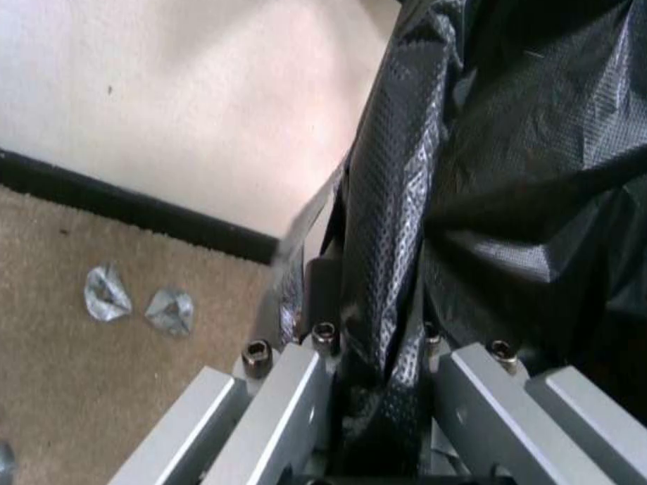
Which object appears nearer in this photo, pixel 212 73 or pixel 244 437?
pixel 244 437

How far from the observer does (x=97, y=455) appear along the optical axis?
1.219 feet

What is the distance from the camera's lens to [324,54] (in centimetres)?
35.7

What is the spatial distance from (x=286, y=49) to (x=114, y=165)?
246 millimetres

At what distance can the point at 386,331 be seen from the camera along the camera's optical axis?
93 mm

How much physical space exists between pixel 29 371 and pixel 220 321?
0.216 metres

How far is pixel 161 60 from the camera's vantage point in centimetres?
34.4

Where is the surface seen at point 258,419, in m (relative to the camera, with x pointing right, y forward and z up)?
(-0.014, 0.073, -0.028)

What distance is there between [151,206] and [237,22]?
246mm

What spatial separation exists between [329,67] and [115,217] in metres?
0.335

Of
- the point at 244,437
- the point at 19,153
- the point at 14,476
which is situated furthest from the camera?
the point at 19,153

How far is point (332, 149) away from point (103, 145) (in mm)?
275

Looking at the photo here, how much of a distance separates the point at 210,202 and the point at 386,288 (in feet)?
1.426

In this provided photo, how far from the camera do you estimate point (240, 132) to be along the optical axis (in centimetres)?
41.4

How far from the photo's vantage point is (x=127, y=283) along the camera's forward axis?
1.499ft

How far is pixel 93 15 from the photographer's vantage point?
31.0 cm

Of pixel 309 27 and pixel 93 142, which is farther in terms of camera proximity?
pixel 93 142

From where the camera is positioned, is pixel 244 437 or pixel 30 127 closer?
pixel 244 437

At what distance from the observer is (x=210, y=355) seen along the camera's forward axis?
481 millimetres

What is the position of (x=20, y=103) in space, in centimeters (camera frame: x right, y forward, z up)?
(-31.7, 35.8, 10.9)

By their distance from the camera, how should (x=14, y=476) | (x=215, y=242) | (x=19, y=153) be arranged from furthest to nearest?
(x=215, y=242), (x=19, y=153), (x=14, y=476)

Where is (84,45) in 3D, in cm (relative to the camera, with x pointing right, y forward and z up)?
(-22.7, 32.6, 14.1)

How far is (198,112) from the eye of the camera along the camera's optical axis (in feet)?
1.275
